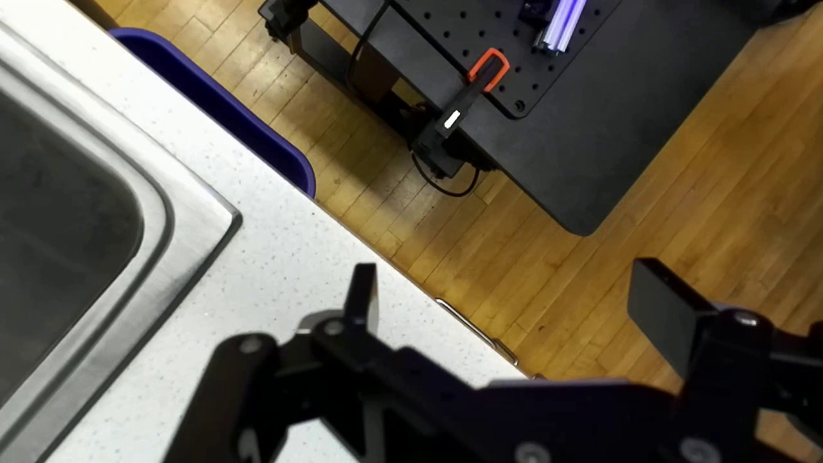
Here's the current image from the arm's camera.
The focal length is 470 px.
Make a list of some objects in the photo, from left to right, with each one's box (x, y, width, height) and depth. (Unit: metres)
stainless steel sink: [0, 25, 240, 438], 0.368 m
blue plastic bin: [109, 28, 207, 169], 0.673 m
black orange clamp: [409, 48, 101, 113], 0.455 m

